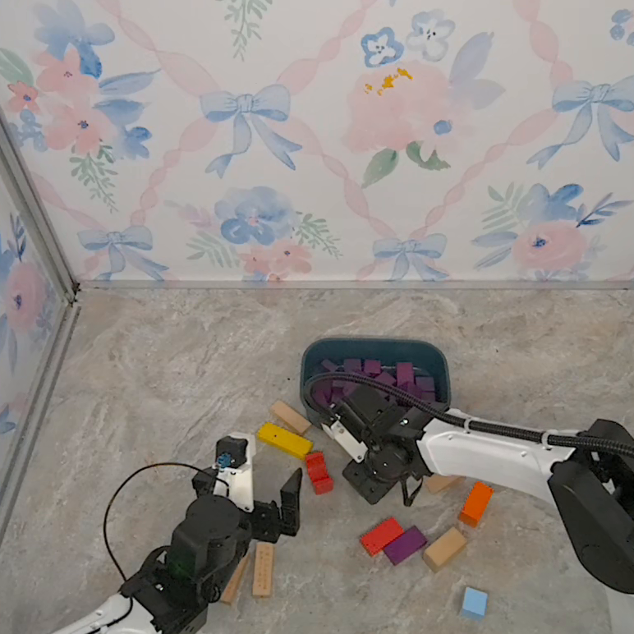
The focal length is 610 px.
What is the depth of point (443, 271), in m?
1.246
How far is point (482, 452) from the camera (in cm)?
61.4
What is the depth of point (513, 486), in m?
0.603
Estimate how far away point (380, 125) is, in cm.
99.9
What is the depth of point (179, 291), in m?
1.221
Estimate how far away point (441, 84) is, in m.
0.951
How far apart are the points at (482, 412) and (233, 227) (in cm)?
57.1
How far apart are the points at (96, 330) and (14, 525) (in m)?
0.389
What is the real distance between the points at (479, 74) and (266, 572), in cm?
80.7
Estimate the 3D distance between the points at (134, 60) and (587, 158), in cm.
75.6
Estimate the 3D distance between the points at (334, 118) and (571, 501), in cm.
72.5
